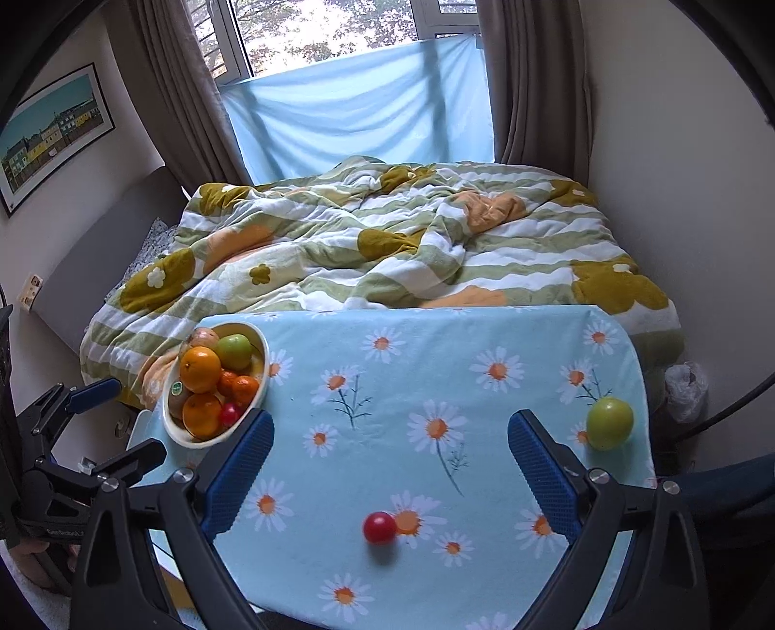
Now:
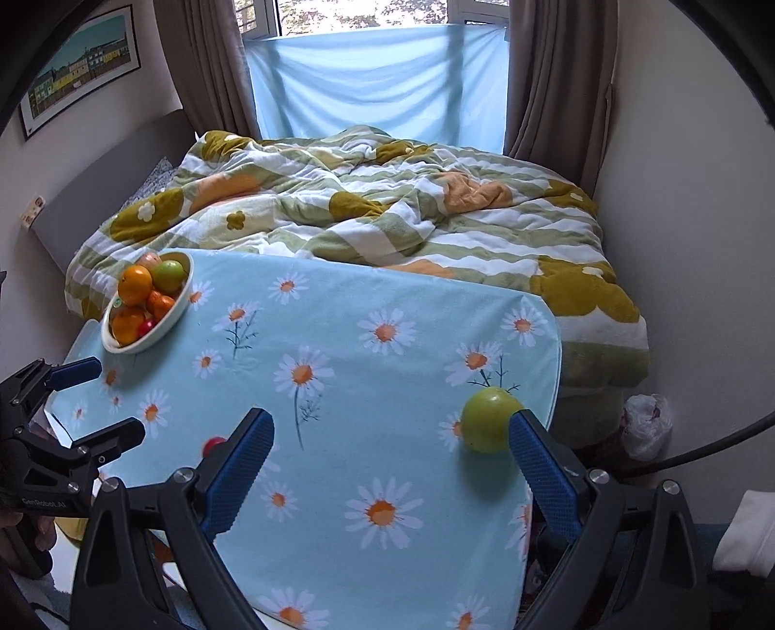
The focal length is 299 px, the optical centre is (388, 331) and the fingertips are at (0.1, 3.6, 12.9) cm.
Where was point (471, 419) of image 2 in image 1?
[597, 427]
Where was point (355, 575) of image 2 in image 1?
[535, 582]
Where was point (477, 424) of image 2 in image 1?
[603, 430]
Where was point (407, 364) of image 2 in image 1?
[526, 395]
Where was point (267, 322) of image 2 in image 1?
[376, 384]
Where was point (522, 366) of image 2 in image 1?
[609, 372]
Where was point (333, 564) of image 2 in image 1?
[516, 581]
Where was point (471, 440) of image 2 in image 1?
[599, 444]
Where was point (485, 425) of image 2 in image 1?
[611, 429]
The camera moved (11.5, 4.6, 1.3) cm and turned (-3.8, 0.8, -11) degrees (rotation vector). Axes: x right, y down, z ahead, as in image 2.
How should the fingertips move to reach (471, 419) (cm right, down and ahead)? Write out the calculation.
Match in image 1: (597, 427)
Lens distortion: too large to triangulate
Estimated depth ≈ 22.1 cm
Right of the camera ≈ 6.6 cm
Down from the camera ≈ 7.0 cm
Offset = (right, down, depth) − fingertips = (6.6, 7.0, 22.1) − (0.1, 3.6, 12.9) = (6.5, 3.4, 9.2) cm
Between the fingers? no
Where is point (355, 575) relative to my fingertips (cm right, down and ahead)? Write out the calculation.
Match in image 1: (535, 582)
Lens distortion: too large to triangulate
Estimated depth ≈ 17.9 cm
Right of the camera ≈ -2.7 cm
Down from the camera ≈ 19.7 cm
Offset = (right, down, depth) − fingertips = (-2.7, 19.7, 17.9) − (0.1, 3.6, 12.9) = (-2.8, 16.1, 5.0) cm
Between the fingers? no
